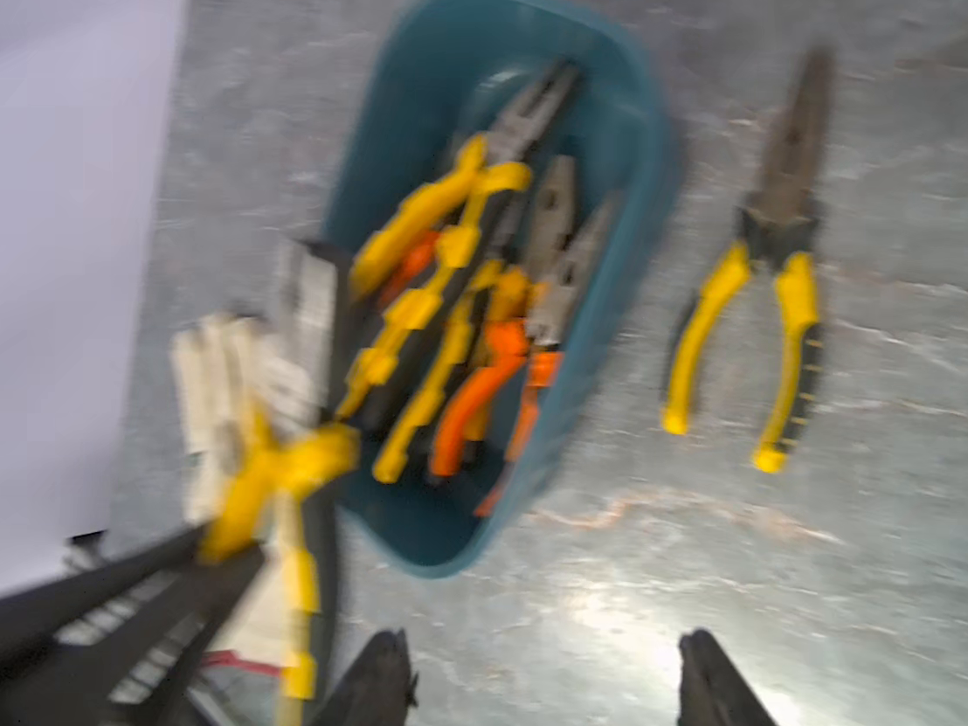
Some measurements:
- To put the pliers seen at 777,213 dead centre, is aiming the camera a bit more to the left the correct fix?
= no
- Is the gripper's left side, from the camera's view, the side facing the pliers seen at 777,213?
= no
